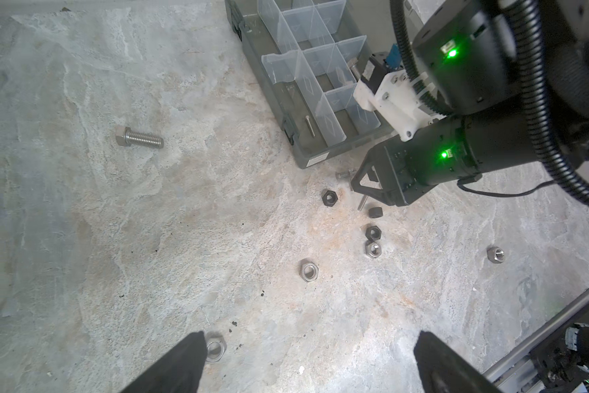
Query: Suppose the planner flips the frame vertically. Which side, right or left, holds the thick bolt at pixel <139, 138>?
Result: Left
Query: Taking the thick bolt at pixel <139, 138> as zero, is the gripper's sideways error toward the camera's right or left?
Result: Right
